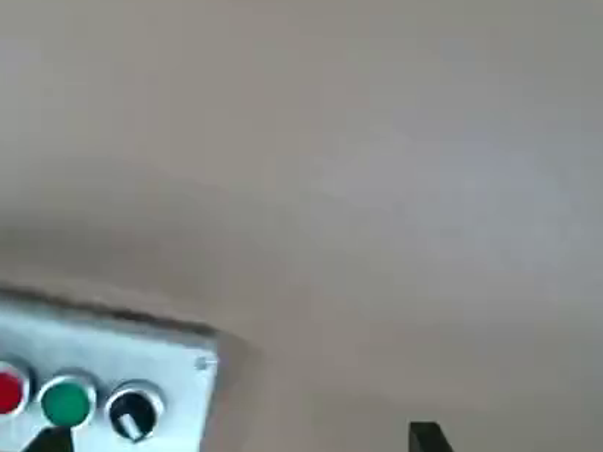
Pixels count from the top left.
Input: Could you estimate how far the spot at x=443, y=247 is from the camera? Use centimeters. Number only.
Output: 38.1
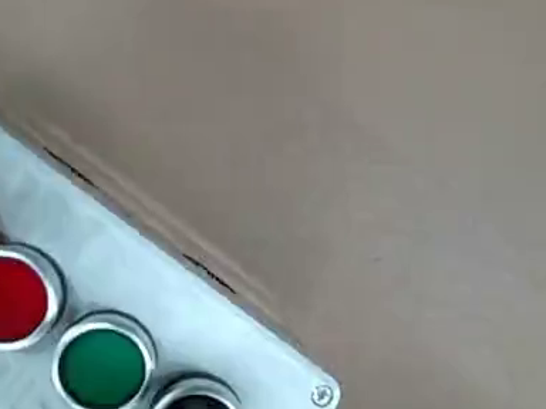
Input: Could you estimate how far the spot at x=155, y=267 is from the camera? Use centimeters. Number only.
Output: 15.7
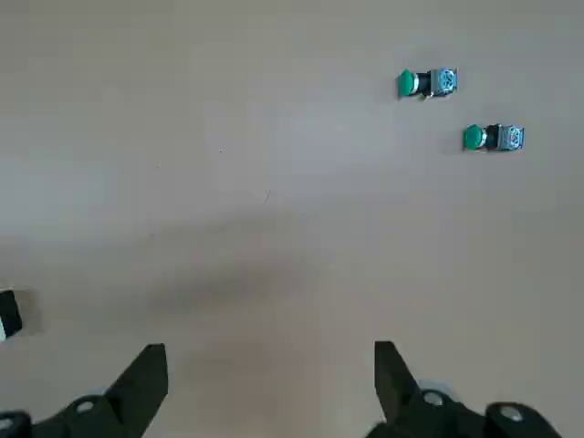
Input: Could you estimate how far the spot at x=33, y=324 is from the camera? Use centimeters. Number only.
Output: 58.4
